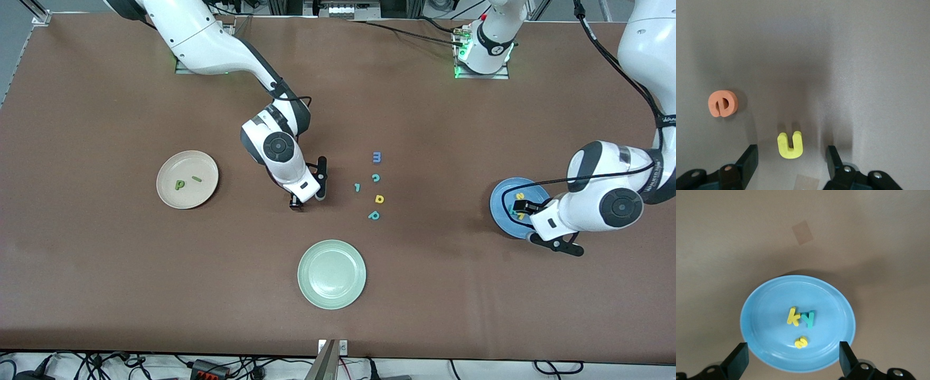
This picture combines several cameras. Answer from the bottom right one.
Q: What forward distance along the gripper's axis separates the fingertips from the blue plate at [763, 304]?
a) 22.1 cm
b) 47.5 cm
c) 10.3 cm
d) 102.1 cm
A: c
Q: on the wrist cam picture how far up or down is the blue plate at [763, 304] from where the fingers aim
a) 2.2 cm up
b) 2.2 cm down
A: a
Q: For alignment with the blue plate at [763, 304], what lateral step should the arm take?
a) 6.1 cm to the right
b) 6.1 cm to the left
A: b
